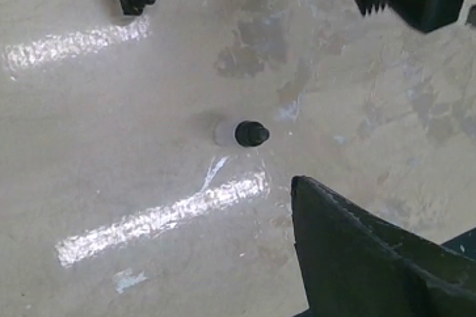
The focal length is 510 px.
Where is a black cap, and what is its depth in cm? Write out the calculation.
Position in the image: (252, 132)
Endpoints: (235, 133), (269, 133)
Span in pixels = 269 - 235 = 34 px
True span ≈ 2.1 cm
Depth = focal length · true span / span in pixels = 510 · 2.1 / 34 = 31.5 cm
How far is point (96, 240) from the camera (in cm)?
32.3
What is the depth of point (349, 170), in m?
0.38
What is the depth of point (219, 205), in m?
0.35
